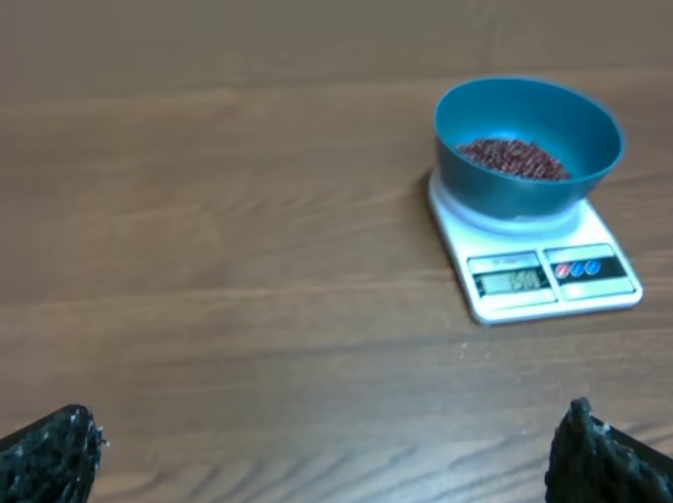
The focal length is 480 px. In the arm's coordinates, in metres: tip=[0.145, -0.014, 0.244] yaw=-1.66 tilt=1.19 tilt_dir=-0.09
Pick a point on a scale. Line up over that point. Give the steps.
Scale: pixel (544, 268)
Going straight down, the gripper lands: below the image
Offset right in the image ≈ 0.193 m
Offset up in the image ≈ 0.248 m
Image right, in the arm's axes = (cos(yaw), sin(yaw)) = (cos(-1.66), sin(-1.66)) = (-0.089, -0.996)
Image up, in the arm's axes = (-sin(yaw), cos(yaw)) = (0.996, -0.089)
Move = offset right × image right + offset up × image up = 0.193 × (-0.089, -0.996) + 0.248 × (0.996, -0.089) = (0.230, -0.214) m
Goal = tip + move = (0.145, -0.014) + (0.230, -0.214) = (0.375, -0.228) m
Distance to move = √(0.230² + (-0.214)²) = 0.314 m
Lined up before the move (within 0.02 m)? 0.314 ≥ 0.02, so no
